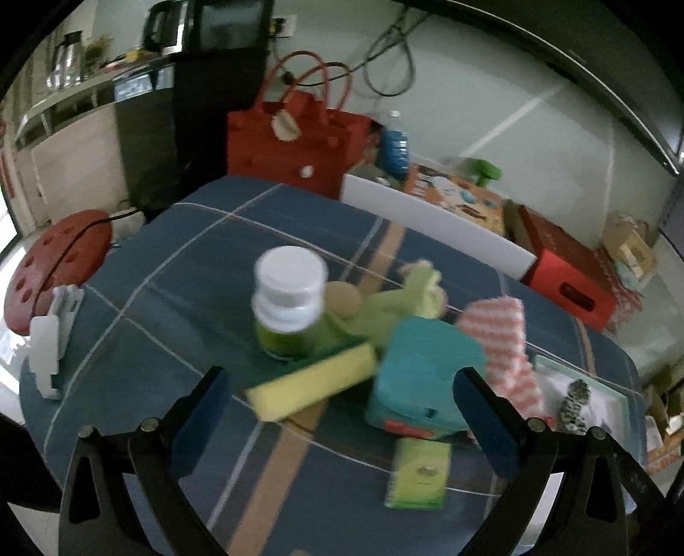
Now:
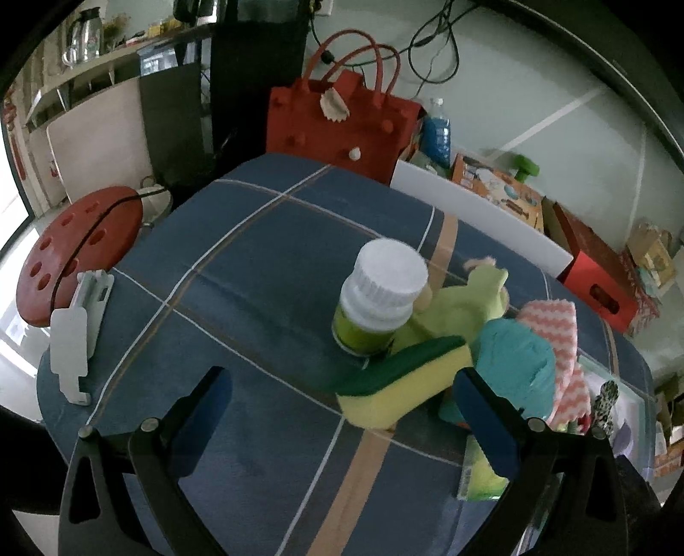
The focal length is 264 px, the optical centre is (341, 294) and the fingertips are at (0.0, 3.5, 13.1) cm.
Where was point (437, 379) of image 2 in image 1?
[338, 377]
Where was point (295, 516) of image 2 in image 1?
[217, 506]
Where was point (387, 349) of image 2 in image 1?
[309, 352]
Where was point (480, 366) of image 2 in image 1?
[387, 364]
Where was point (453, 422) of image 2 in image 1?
[377, 426]
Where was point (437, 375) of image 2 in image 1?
[338, 374]
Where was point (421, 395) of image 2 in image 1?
[320, 393]
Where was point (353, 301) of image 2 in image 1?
[260, 305]
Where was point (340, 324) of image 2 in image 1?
[257, 327]
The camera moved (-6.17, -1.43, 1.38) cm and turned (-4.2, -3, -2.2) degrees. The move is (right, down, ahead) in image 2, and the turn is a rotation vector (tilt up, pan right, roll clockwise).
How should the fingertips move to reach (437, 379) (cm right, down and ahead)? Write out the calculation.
Same point in image 1: (338, 377)
Lens distortion: too large to triangulate
Depth by eye ~ 16.5 cm
Right of the camera ~ 6.6 cm
Down from the camera ~ 5.8 cm
Offset = (right, down, depth) - fingertips = (6.6, 5.8, 16.5) - (0.0, 3.5, 13.1) = (6.6, 2.3, 3.4) cm
Is that point where the fingertips would close? no
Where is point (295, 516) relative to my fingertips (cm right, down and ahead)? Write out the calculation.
Same point in image 1: (217, 506)
Lens distortion: too large to triangulate
Depth by eye ~ 14.5 cm
Right of the camera ~ -3.5 cm
Down from the camera ~ 17.0 cm
Offset = (right, down, depth) - fingertips = (-3.5, 17.0, 14.5) - (0.0, 3.5, 13.1) = (-3.5, 13.5, 1.4) cm
Is that point where the fingertips would close? no
